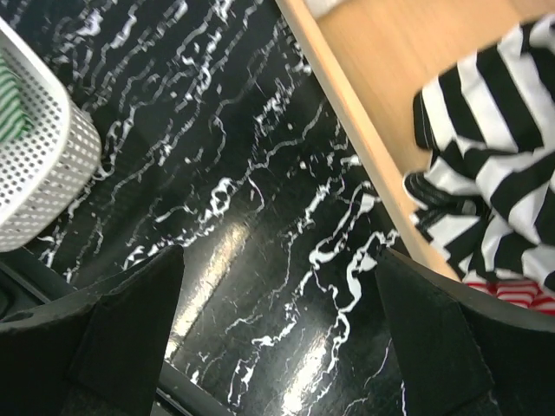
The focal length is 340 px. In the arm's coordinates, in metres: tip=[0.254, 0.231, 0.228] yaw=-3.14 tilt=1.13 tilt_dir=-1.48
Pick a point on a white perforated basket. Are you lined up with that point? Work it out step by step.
White perforated basket: at (47, 165)
Where the gripper would land if lowered vertically: (317, 280)
Gap right in the image ~ -0.249 m
Gap up in the image ~ 0.108 m
Image right, in the arm's axes = (cos(yaw), sin(yaw)) = (cos(-3.14), sin(-3.14)) = (-1.000, -0.002)
Image up, in the arm's axes = (-sin(yaw), cos(yaw)) = (0.002, -1.000)
Move = gap right * image right + gap up * image up = -0.249 * (-1.000, -0.002) + 0.108 * (0.002, -1.000) = (0.249, -0.108) m
Goal = tip + move = (0.254, 0.231) + (0.249, -0.108) = (0.503, 0.123) m
Distance to move = sqrt(0.249**2 + (-0.108)**2) = 0.271 m
Lined up (within 0.02 m)? 0.271 >= 0.02, so no
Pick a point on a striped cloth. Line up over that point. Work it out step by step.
Striped cloth: at (484, 197)
Where the gripper would land if lowered vertically: (317, 280)
Gap right in the image ~ 0.133 m
Gap up in the image ~ 0.053 m
Image right, in the arm's axes = (cos(yaw), sin(yaw)) = (cos(-3.14), sin(-3.14)) = (-1.000, -0.002)
Image up, in the arm's axes = (-sin(yaw), cos(yaw)) = (0.002, -1.000)
Move = gap right * image right + gap up * image up = 0.133 * (-1.000, -0.002) + 0.053 * (0.002, -1.000) = (-0.133, -0.053) m
Goal = tip + move = (0.254, 0.231) + (-0.133, -0.053) = (0.121, 0.178) m
Distance to move = sqrt((-0.133)**2 + (-0.053)**2) = 0.143 m
Already lined up (within 0.02 m)? 0.143 >= 0.02, so no
